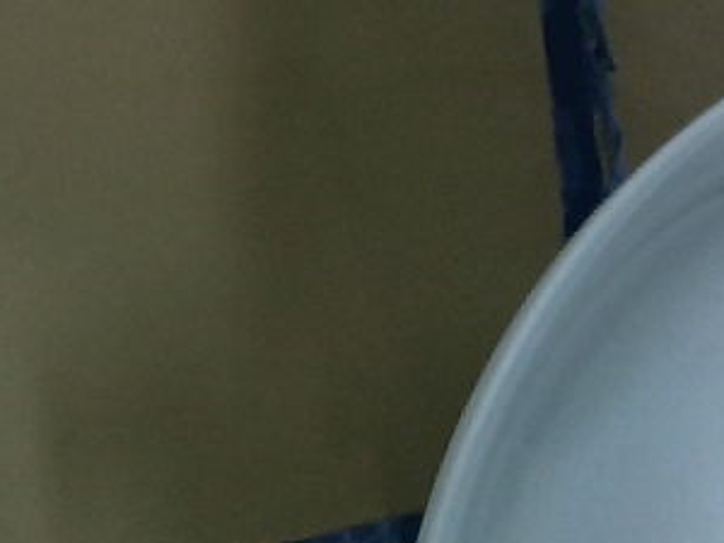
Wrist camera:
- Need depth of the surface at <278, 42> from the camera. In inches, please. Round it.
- The depth is 7 inches.
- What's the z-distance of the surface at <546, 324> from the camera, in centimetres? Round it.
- Maybe 19 centimetres.
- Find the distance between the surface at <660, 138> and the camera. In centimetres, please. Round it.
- Approximately 21 centimetres.
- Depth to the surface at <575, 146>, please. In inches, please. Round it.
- The surface at <575, 146> sits about 8 inches away.
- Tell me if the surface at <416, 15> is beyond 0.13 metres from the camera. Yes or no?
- Yes
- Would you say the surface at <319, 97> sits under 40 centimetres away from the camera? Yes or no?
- Yes
